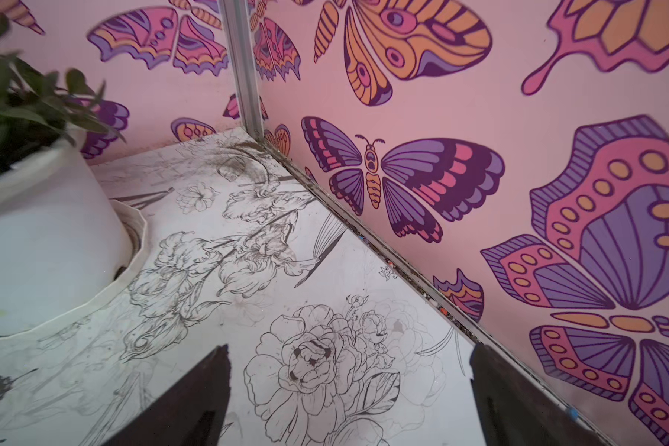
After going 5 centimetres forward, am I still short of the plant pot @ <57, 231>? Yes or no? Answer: yes
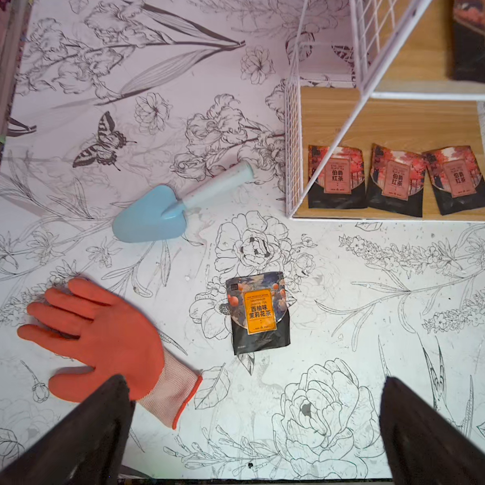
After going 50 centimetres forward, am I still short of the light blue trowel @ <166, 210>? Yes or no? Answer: no
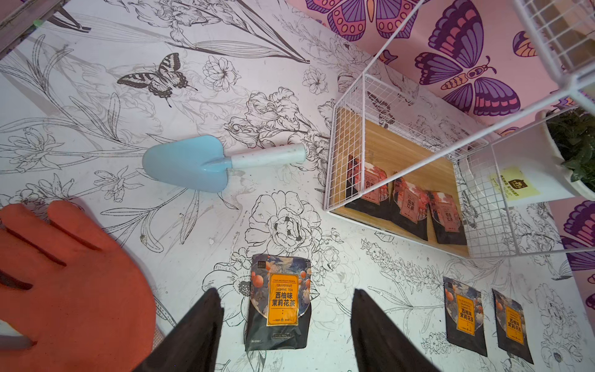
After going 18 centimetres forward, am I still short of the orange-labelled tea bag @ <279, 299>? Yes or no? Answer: no
